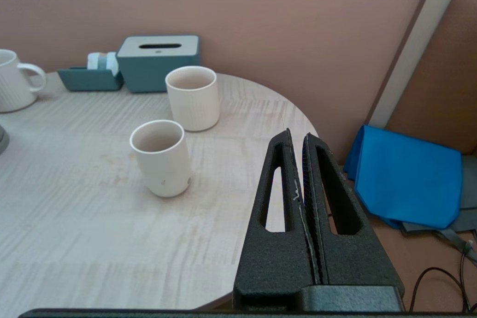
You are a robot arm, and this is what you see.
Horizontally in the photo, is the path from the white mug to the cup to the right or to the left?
Left
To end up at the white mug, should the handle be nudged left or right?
Right
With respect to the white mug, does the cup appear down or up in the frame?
Up
